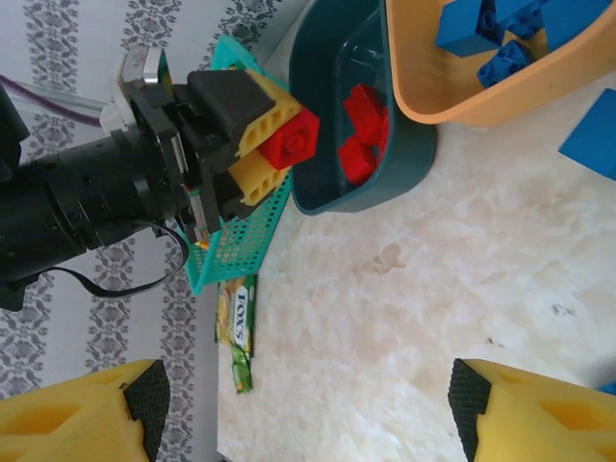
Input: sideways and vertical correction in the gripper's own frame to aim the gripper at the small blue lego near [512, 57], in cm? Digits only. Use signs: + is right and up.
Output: (+14.1, +7.0)
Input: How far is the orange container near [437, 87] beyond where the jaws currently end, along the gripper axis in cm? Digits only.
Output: 26.2
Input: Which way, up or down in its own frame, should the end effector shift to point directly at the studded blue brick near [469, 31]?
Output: up
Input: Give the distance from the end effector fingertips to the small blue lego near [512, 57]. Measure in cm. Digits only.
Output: 26.8
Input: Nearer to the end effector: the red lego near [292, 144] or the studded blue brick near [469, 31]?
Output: red lego
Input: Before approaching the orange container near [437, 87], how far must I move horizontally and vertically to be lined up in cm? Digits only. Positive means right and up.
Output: (+10.7, +4.7)
